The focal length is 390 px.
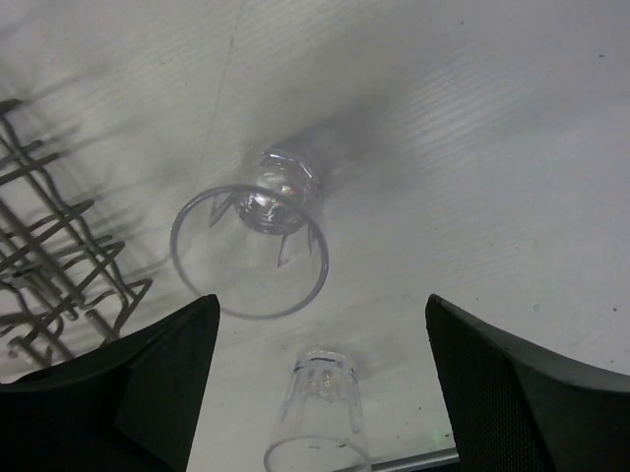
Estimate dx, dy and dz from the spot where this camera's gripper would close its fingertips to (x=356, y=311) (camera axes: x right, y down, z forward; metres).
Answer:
(0.024, 0.028, 0.108)

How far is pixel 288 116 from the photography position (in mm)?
197

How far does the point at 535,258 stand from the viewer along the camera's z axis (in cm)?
23.0

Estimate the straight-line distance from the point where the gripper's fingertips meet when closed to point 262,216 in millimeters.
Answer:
91

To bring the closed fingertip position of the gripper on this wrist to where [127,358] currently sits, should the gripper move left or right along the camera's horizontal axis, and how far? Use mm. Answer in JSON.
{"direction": "left", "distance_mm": 41}

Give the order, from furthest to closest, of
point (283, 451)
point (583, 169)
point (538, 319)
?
point (538, 319), point (283, 451), point (583, 169)

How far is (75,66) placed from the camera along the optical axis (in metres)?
0.190

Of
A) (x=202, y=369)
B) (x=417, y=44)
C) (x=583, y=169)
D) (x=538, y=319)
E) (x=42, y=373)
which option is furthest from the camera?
(x=538, y=319)

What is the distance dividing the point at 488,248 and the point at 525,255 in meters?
0.023

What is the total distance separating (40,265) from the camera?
0.247 meters

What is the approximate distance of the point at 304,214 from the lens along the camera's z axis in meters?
0.225

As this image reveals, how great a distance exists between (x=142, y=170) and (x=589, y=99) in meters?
0.234

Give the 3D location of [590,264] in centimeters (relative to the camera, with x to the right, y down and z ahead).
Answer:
(16.1, 1.3, 23.0)

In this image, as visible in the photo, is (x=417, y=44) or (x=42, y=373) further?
(x=417, y=44)

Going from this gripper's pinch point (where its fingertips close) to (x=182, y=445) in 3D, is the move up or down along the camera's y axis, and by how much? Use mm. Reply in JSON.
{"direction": "down", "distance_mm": 40}

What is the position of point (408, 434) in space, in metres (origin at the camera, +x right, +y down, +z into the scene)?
(0.071, 0.161, 0.321)

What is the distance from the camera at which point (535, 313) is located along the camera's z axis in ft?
0.821

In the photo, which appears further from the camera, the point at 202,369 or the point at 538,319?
the point at 538,319

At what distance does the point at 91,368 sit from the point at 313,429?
6.72 inches

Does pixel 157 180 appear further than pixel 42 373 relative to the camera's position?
Yes

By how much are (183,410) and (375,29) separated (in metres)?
0.172

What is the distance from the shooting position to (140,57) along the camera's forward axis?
18.6 centimetres

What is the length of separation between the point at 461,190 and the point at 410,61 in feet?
0.240

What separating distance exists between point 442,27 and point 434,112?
38 mm

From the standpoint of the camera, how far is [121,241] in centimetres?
23.8

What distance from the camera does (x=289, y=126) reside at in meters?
0.199

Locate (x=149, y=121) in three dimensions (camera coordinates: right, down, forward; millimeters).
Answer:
(-91, -63, 202)
